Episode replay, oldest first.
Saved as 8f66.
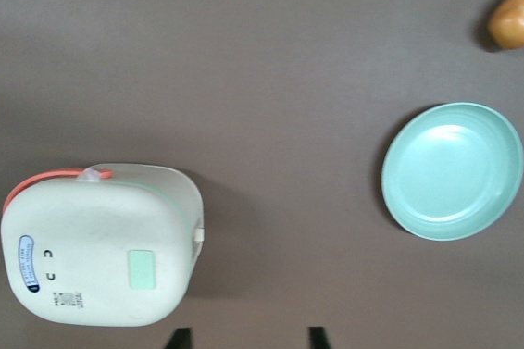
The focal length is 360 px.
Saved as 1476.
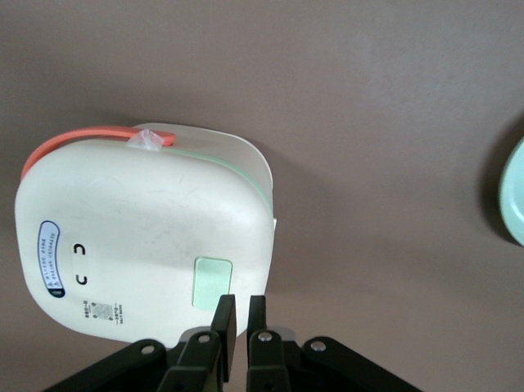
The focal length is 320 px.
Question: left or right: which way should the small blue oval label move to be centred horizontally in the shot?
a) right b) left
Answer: a

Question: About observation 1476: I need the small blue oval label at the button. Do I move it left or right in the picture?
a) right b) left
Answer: a

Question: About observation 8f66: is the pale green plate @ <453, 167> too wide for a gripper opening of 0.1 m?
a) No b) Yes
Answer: b

